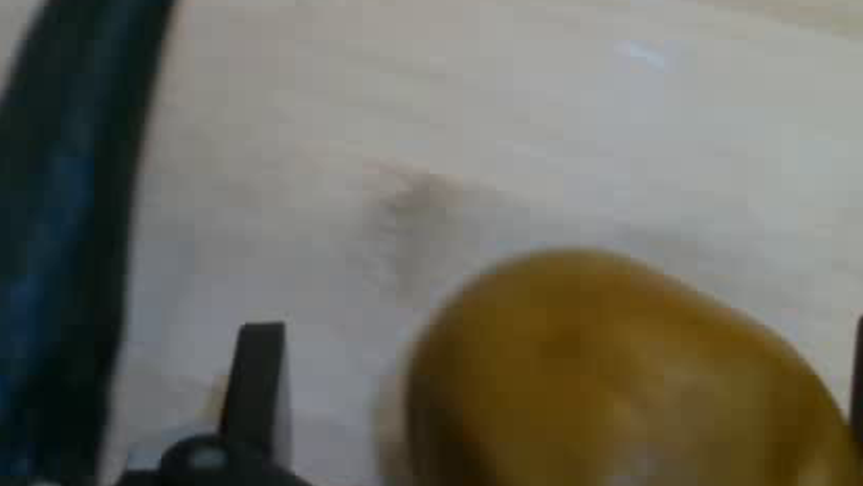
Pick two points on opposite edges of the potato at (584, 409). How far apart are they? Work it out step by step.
Physical size ≈ 6.2 cm
Endpoints: (406, 406), (838, 414)
Size in pixels = √((838 - 406)² + (414 - 406)²) = 432 px
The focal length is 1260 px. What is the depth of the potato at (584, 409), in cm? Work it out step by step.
Distance = focal length · physical size / size in pixels = 1260 · 6.2 / 432 = 18.1 cm
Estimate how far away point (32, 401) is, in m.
0.186
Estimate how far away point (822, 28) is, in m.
0.253
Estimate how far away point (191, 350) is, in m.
0.226
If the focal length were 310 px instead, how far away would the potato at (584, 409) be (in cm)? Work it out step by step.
Distance = focal length · physical size / size in pixels = 310 · 6.2 / 432 = 4.4 cm
